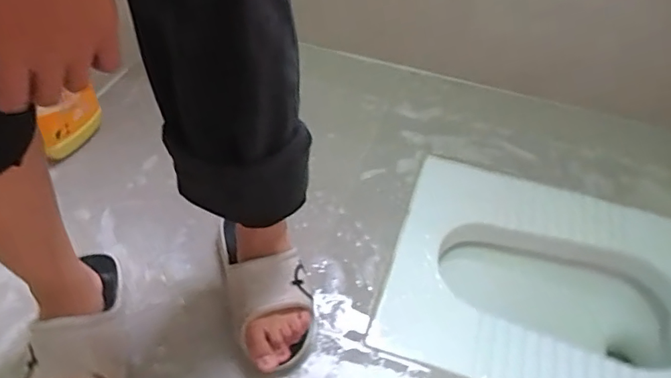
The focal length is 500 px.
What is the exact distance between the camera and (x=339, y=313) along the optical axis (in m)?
0.779

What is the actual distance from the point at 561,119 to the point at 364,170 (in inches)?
18.82

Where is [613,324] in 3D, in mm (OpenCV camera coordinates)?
(519, 255, 924)

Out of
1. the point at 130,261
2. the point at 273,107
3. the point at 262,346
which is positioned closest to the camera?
the point at 273,107

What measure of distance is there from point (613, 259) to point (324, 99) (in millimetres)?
683

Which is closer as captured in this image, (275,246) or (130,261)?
(275,246)

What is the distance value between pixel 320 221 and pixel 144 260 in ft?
1.005

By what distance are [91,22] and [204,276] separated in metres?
0.515

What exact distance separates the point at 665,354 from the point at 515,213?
35.7cm

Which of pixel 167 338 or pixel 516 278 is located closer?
pixel 167 338

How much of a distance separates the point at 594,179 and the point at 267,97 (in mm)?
811

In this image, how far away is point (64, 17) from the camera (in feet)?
1.134

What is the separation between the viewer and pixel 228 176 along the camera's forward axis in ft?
1.739

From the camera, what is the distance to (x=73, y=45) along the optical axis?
35.8cm

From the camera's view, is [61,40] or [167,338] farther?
[167,338]

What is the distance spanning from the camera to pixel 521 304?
0.988 meters

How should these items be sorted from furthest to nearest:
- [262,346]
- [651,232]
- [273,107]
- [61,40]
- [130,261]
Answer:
[651,232], [130,261], [262,346], [273,107], [61,40]

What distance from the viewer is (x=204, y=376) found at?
66.7 cm

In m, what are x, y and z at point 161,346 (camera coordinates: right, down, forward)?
(-0.251, 0.227, 0.701)

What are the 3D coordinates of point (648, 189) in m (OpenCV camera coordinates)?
(0.650, 0.005, 1.055)

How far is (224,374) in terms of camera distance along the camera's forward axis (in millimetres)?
670

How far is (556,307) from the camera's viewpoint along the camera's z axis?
0.965 meters

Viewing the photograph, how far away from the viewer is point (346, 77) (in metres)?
1.274
